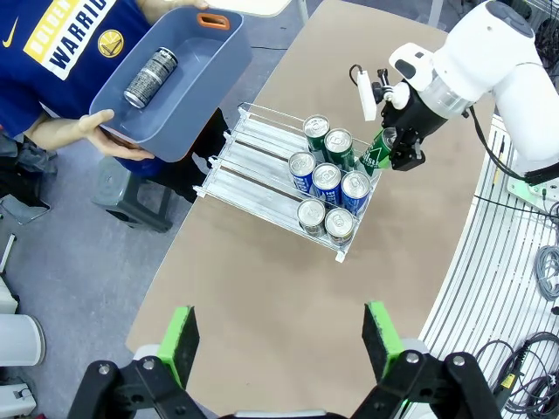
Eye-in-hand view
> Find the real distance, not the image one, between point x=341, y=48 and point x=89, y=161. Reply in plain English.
My estimate is 1.97m.
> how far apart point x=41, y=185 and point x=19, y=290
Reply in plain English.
Somewhere around 0.87m.
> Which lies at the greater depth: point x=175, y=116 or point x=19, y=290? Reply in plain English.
It would be point x=19, y=290.
